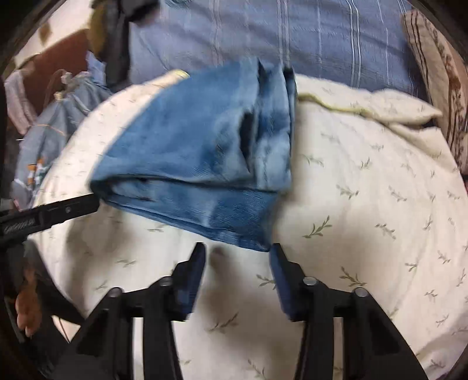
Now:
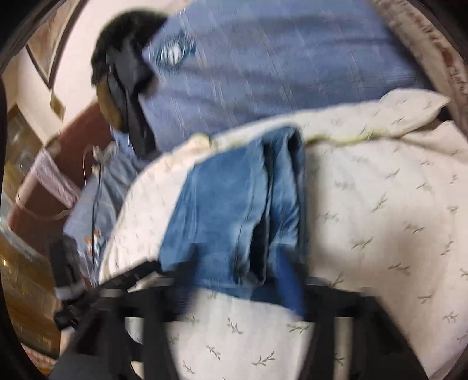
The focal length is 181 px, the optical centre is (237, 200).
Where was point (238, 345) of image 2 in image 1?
hidden
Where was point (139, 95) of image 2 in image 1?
[132, 23]
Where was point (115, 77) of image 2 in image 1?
[116, 2]
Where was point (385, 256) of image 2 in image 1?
[371, 212]
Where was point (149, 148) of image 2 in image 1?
[121, 79]
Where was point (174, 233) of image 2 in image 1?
[128, 141]
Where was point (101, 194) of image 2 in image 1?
[56, 121]
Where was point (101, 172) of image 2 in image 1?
[63, 99]
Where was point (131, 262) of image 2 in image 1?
[69, 189]
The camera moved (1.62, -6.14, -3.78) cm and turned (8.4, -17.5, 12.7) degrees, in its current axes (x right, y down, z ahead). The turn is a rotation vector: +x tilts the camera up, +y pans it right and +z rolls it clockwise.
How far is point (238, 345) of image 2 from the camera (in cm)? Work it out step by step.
Same point in image 1: hidden, so can't triangulate
Estimated depth ≈ 15.5 cm
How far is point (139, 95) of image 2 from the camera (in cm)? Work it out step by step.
Same point in image 1: (132, 23)
Lens distortion: too large to triangulate
Estimated depth ≈ 48.4 cm
